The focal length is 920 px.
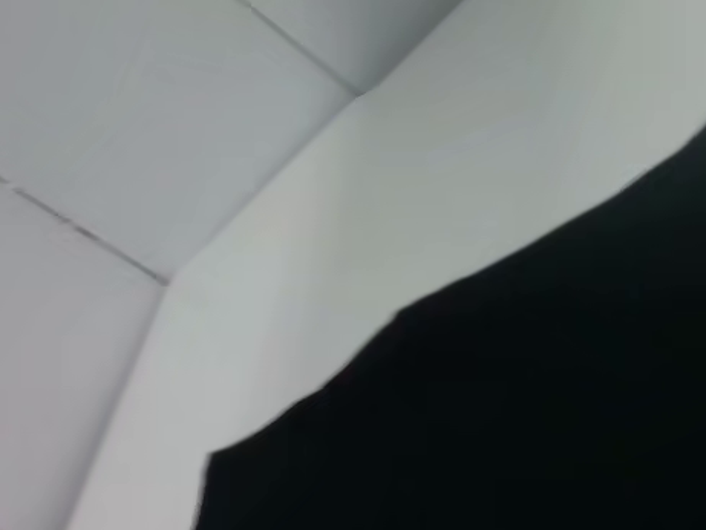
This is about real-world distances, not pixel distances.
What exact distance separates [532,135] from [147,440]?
0.557 metres

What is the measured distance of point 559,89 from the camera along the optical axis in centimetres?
64.7

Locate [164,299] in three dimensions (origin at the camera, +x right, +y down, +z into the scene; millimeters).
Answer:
(-260, 48, 1285)

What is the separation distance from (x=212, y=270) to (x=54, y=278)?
200 millimetres

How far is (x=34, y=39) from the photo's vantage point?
40.76 inches

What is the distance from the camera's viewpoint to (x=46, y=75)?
107.0cm

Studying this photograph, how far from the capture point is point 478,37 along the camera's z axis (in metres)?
0.851

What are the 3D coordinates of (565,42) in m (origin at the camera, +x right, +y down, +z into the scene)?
(0.157, -0.164, 0.685)

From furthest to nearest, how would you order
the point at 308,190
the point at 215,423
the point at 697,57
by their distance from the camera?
the point at 308,190
the point at 215,423
the point at 697,57

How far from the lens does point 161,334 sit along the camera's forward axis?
3.957ft

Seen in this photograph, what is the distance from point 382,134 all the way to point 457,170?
0.728 feet

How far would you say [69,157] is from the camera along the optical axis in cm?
115.8

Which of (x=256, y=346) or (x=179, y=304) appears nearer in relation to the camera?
(x=256, y=346)

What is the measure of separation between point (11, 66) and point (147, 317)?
1.206 ft

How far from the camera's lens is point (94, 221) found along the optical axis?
1234 mm

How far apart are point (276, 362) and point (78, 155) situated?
1.618 ft

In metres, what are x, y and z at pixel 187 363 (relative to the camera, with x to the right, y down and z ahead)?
(-0.183, 0.109, 1.027)

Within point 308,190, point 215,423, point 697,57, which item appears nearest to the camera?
point 697,57

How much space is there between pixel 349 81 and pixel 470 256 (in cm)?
47.3

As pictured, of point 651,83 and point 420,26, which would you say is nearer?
point 651,83

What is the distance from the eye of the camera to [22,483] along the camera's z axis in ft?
3.385

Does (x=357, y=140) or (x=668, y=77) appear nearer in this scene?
(x=668, y=77)

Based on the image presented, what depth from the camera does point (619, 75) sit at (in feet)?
1.932
